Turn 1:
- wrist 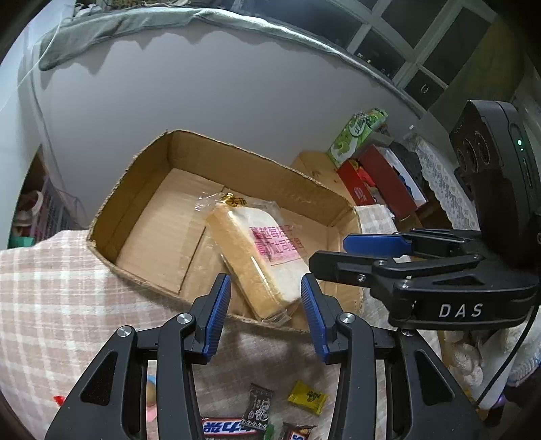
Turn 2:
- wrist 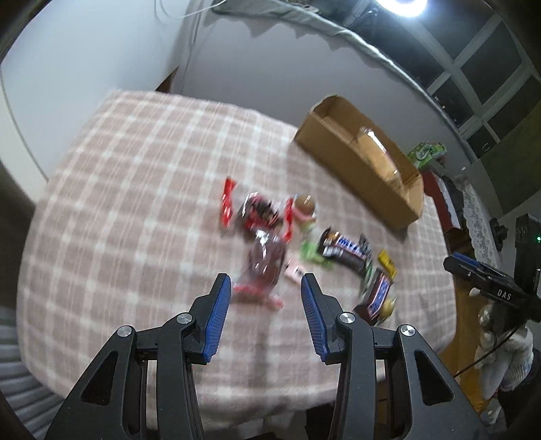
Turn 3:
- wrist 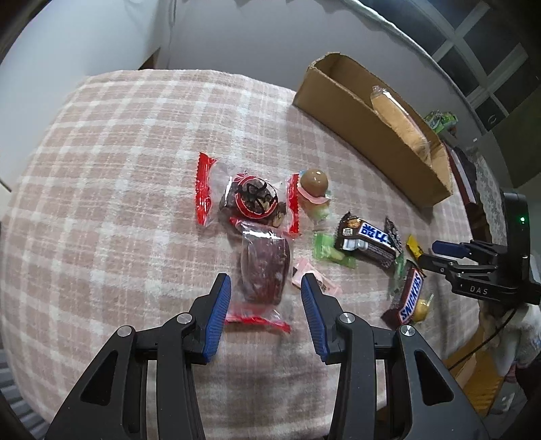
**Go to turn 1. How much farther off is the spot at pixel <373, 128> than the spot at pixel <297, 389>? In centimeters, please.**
49.5 centimeters

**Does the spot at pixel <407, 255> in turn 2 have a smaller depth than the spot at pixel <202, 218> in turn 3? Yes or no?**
no

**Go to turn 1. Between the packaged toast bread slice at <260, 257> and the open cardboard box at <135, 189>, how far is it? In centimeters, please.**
14.9 centimeters

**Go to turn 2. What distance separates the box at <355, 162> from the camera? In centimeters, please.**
28.4 centimeters

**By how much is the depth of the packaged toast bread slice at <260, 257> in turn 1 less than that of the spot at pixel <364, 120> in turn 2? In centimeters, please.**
20.8 centimeters

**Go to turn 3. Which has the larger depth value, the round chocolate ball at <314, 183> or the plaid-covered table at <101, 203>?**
the round chocolate ball

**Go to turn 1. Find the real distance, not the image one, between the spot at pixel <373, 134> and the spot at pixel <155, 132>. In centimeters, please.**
76.5 centimeters

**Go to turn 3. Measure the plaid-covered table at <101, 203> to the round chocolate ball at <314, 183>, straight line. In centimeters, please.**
18.8 centimeters

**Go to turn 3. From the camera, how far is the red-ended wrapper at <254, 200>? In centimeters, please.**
14.7 centimeters

